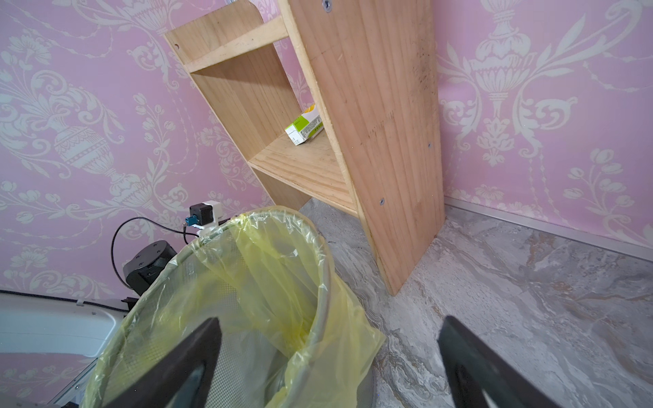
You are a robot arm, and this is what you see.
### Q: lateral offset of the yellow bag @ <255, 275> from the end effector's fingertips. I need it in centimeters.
10.7 cm to the left.

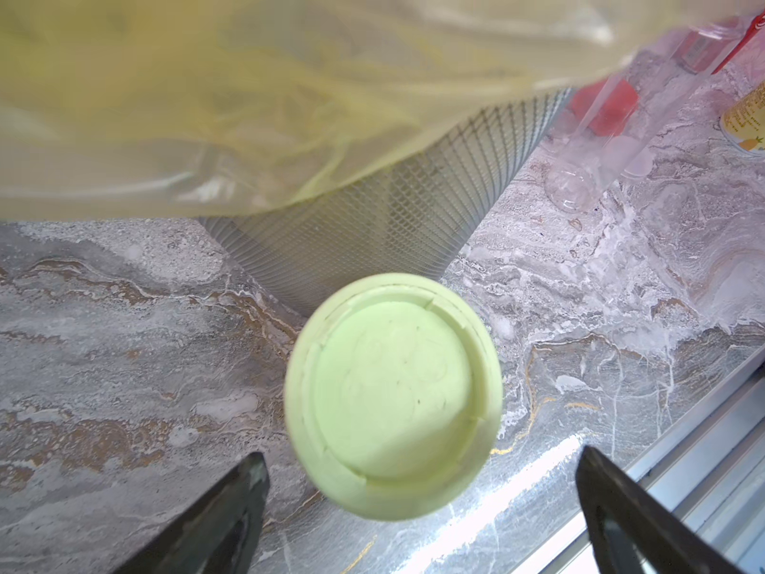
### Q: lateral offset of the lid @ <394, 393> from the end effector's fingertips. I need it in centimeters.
1.1 cm to the left.

